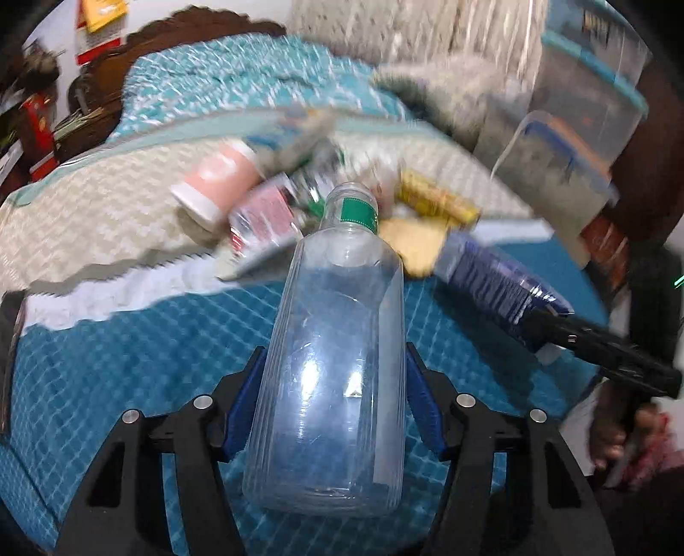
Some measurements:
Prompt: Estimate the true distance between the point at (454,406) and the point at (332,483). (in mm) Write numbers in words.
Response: Forty-six millimetres

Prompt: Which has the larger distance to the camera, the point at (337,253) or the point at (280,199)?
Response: The point at (280,199)

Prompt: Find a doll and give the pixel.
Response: No doll visible

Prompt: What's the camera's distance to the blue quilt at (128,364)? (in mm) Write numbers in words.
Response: One hundred forty millimetres

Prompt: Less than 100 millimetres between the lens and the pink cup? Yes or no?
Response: No

